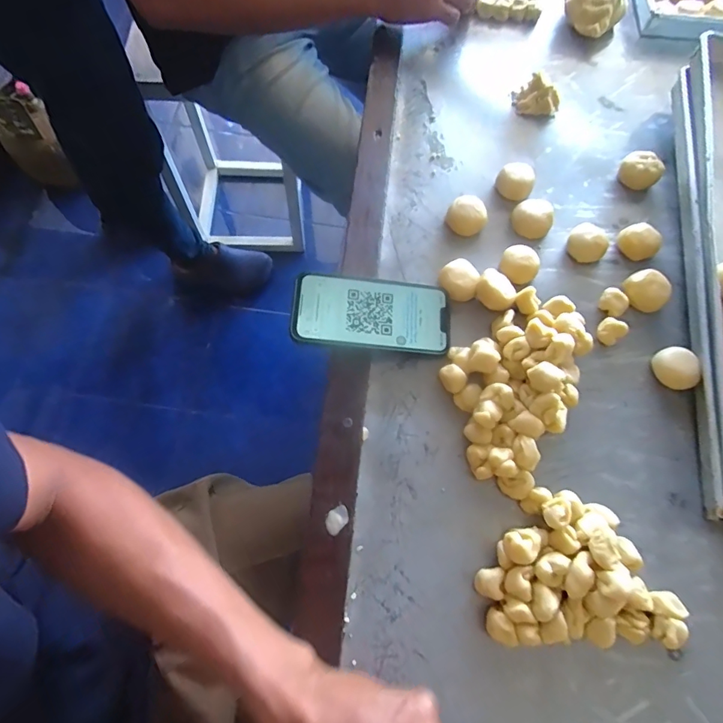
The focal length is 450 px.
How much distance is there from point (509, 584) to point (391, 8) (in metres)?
0.630

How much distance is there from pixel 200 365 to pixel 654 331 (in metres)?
0.990

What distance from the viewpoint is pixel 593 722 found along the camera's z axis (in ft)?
1.088

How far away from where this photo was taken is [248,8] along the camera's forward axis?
522mm

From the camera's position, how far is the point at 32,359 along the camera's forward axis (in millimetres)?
1114

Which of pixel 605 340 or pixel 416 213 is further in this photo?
pixel 416 213

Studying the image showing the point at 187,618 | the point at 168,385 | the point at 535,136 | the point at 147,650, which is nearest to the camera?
the point at 187,618

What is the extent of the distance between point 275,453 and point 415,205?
70.4 cm

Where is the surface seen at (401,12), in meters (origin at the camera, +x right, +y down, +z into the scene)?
(0.048, -0.422, 0.547)

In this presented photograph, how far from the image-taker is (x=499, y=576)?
34.6cm

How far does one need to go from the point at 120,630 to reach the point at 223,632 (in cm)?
18.1

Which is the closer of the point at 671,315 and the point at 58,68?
the point at 671,315

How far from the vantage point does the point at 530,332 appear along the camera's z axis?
40.3cm

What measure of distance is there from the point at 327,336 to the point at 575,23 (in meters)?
0.540

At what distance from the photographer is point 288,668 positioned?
0.277 metres

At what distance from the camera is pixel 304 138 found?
0.660 metres

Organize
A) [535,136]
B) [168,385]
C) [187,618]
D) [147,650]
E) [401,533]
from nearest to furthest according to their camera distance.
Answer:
[187,618] → [401,533] → [147,650] → [535,136] → [168,385]

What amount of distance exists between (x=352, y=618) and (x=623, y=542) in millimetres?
223

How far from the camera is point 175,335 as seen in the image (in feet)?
3.828

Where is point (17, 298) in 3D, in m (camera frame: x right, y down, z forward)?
(-0.885, -0.163, 1.161)

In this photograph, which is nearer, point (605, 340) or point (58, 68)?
point (605, 340)

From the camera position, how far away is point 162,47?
68.4 centimetres

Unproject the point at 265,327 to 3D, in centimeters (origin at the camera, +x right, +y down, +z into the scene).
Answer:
(-24.6, -8.9, 116.2)
